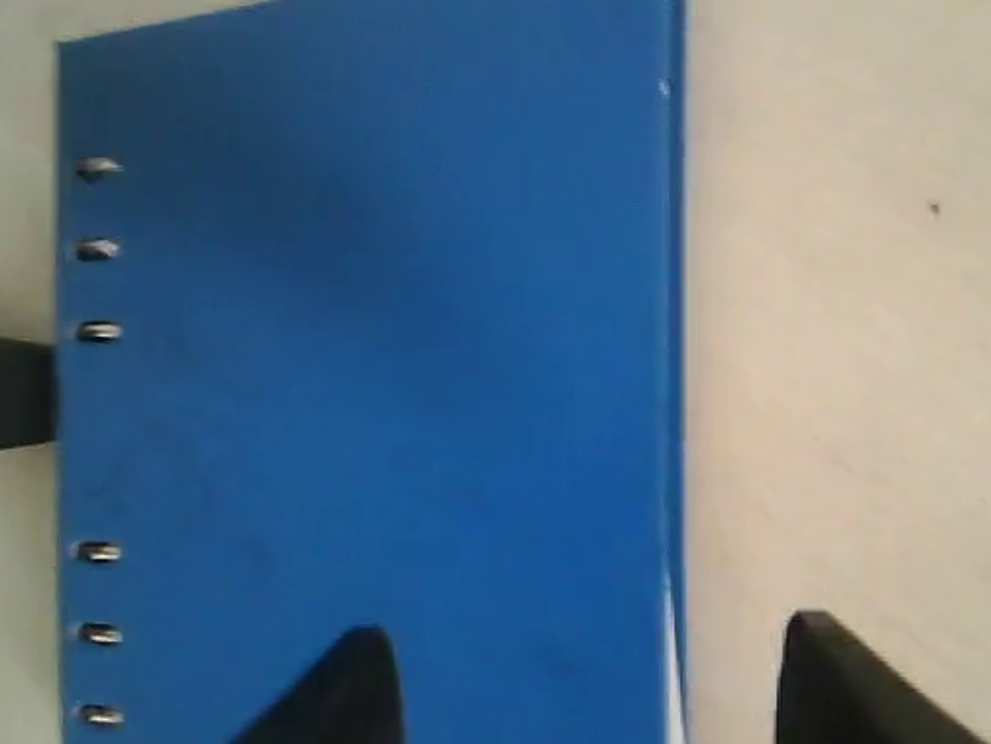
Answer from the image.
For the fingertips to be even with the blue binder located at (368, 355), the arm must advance 3.4 in.
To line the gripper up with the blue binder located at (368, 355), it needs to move 1.7 in left.
